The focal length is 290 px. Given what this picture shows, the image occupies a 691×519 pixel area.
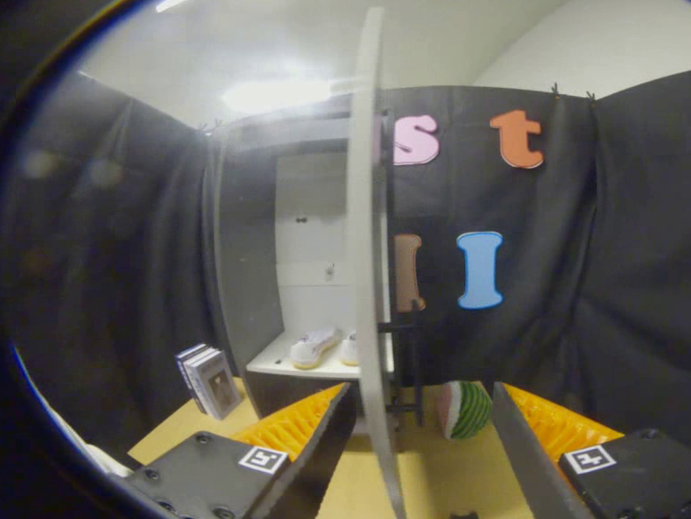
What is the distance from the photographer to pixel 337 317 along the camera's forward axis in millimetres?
880

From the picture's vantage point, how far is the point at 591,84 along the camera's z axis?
2.182ft

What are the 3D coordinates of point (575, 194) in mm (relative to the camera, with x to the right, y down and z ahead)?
(791, -288, 772)

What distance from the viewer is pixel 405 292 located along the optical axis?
100.7cm

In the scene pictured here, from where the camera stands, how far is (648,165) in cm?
49.0

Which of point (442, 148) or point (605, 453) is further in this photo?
point (442, 148)

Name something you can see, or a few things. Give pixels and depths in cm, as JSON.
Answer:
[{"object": "black cloth wall", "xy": [656, 253], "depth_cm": 47.7}]

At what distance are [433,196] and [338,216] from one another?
0.36 metres

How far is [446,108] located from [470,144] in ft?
0.67

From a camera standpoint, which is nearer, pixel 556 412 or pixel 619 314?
pixel 556 412

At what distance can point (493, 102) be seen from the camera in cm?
86.2

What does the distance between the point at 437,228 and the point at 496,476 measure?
92.1cm

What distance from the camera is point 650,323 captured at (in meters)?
0.47

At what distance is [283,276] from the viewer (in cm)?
90.3

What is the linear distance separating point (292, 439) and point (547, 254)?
1056 mm

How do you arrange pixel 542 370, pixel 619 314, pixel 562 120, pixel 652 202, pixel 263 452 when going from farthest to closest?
pixel 542 370 > pixel 562 120 > pixel 619 314 > pixel 652 202 > pixel 263 452

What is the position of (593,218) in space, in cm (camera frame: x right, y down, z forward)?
(89.1, -19.5, 77.1)

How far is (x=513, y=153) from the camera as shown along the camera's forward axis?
0.86m
